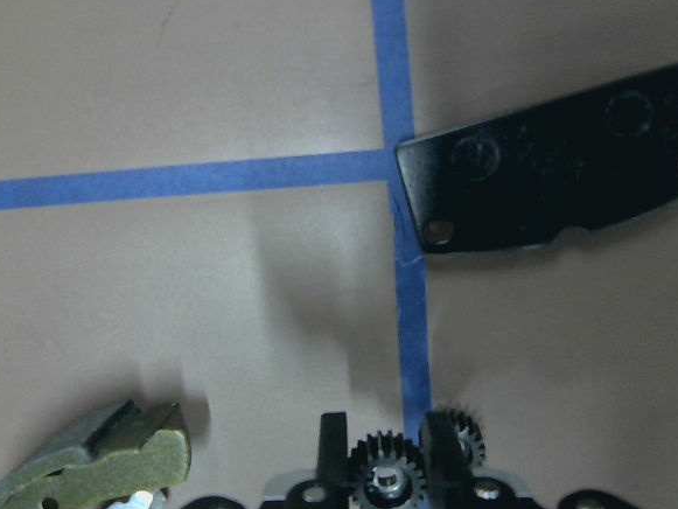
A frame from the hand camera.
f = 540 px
What's farther from the viewpoint: pixel <663, 127> or pixel <56, 374>? Pixel <56, 374>
How distant is pixel <609, 431> from pixel <22, 168>? 21.8 cm
Camera-to-pixel <609, 431> range? 18.3 cm
